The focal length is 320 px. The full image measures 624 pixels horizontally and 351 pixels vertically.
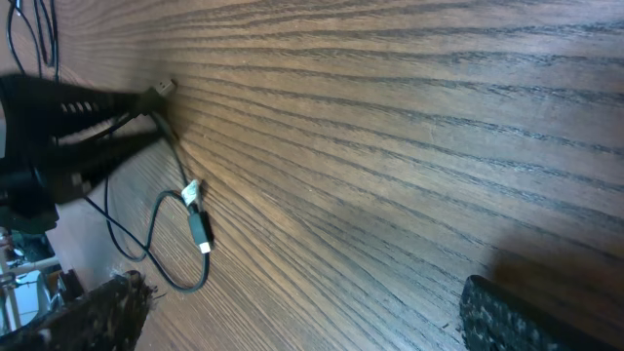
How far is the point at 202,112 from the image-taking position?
0.205 m

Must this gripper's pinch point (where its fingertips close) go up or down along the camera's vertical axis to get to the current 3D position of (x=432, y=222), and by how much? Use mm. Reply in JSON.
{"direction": "up", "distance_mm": 17}

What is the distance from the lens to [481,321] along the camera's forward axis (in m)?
0.086

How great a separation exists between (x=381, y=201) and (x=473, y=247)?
0.036m

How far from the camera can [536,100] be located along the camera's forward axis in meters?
0.088

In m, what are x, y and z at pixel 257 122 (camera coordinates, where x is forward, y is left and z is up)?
(0.169, 0.027, 0.028)

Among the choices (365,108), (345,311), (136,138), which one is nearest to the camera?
(365,108)

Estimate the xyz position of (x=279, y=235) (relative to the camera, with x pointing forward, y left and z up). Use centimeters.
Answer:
(16.9, 1.6, -3.3)

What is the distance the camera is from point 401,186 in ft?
0.390

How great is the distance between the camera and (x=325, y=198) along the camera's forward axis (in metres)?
0.144

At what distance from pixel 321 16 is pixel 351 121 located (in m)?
0.047

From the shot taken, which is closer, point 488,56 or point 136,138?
point 488,56

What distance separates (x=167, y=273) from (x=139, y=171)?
9.6cm

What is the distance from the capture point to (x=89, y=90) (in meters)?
0.212

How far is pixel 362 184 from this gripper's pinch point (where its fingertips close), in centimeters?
5.2

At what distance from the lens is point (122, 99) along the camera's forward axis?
22.5 cm

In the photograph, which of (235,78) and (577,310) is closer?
(577,310)

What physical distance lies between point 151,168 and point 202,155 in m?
0.086

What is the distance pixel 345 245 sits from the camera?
0.140 metres

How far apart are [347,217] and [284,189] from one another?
40mm

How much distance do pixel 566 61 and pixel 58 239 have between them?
0.805 m

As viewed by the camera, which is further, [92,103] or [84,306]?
[92,103]

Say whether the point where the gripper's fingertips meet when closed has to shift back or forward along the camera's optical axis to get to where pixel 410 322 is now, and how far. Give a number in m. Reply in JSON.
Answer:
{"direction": "forward", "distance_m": 0.028}

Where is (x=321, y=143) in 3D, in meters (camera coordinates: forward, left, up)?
(0.142, -0.005, 0.014)

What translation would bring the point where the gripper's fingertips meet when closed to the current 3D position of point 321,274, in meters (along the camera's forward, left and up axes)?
(0.058, -0.006, -0.014)

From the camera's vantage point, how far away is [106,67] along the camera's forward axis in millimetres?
314

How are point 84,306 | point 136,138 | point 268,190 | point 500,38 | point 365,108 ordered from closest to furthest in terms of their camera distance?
point 84,306 → point 500,38 → point 365,108 → point 268,190 → point 136,138
